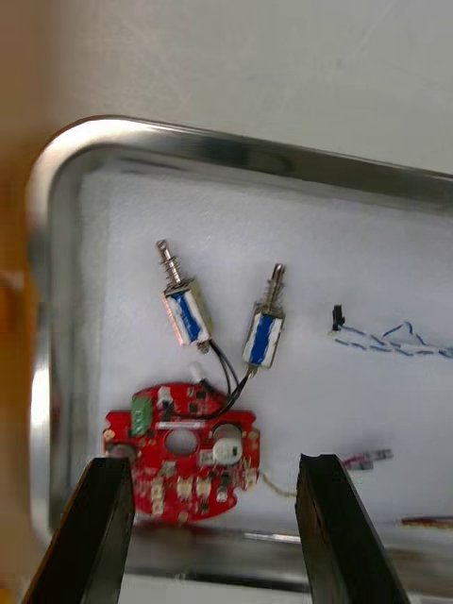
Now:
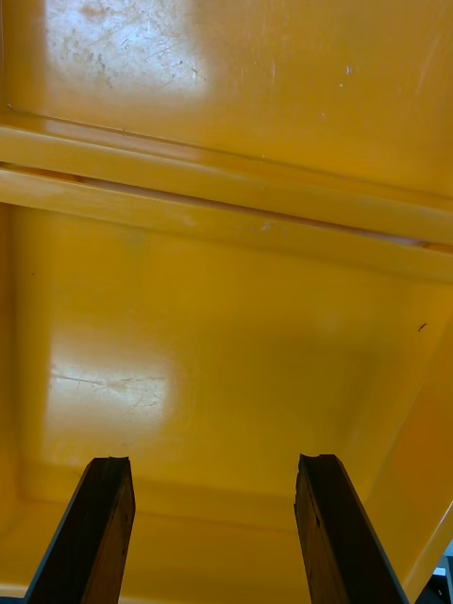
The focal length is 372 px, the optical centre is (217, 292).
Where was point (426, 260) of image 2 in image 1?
out of view
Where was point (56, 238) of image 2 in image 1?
out of view
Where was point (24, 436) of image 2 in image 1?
out of view
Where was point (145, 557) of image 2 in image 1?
out of view
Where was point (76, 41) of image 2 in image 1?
out of view
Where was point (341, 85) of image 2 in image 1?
out of view
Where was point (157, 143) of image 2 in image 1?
out of view
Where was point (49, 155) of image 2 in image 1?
out of view
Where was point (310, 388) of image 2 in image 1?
out of view
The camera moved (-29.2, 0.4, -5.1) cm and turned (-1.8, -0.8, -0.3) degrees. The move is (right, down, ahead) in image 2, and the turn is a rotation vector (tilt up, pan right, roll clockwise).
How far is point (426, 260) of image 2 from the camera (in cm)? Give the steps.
Match in image 1: out of view, so can't triangulate
Depth ~ 17.5 cm
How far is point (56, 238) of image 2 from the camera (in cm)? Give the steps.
Match in image 1: out of view, so can't triangulate
Depth ~ 23.7 cm
